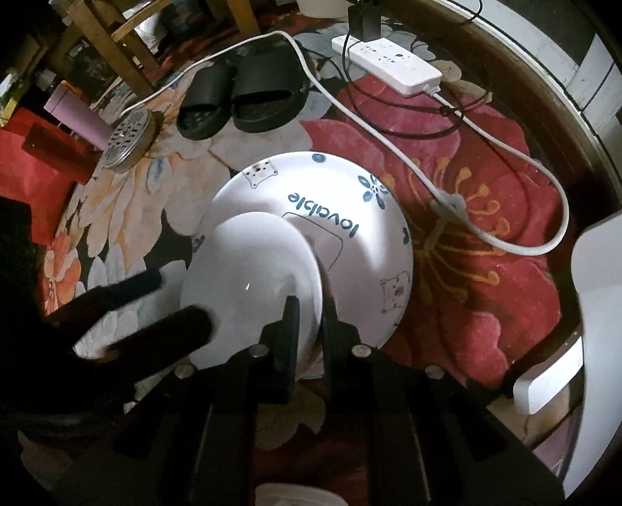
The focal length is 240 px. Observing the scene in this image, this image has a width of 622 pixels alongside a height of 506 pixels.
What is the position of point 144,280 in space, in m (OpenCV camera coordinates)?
(-0.127, 0.025, 0.156)

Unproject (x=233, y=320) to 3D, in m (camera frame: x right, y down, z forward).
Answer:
(-0.052, 0.051, 0.161)

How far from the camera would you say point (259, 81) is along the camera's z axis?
26.3 cm

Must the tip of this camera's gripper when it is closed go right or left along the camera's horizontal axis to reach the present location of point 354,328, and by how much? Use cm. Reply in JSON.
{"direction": "right", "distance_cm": 1.9}

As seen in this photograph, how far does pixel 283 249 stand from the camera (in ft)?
0.48

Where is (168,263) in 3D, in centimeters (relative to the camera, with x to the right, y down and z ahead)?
(-17.9, 1.9, 27.2)

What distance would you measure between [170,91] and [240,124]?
29.3 centimetres

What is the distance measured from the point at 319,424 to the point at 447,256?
0.21m

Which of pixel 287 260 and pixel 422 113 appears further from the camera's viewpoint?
pixel 422 113

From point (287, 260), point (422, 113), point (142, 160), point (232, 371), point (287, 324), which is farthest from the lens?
point (142, 160)

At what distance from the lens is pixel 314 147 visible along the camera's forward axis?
0.897ft

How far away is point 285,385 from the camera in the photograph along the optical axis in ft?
0.22

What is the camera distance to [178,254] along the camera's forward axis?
27.2cm

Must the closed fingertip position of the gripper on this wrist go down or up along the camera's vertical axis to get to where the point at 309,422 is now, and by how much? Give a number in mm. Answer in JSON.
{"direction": "down", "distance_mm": 139}

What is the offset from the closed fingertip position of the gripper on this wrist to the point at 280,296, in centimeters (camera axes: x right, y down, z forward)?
(-1.8, -0.5, 2.7)

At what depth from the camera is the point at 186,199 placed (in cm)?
29.0

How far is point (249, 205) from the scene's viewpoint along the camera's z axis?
222 millimetres

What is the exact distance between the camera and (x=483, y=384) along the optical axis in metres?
0.17

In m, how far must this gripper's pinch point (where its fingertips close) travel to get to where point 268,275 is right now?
0.04

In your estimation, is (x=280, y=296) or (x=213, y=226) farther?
(x=213, y=226)

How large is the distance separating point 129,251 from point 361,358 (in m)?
0.36

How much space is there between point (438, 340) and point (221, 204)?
0.25 m

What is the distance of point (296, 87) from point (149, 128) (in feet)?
0.89

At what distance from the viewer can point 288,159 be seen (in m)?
0.20

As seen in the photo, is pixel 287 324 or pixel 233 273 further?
pixel 233 273

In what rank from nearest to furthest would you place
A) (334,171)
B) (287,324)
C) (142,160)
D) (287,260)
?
(287,324) → (287,260) → (334,171) → (142,160)

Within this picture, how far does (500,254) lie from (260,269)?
25.5cm
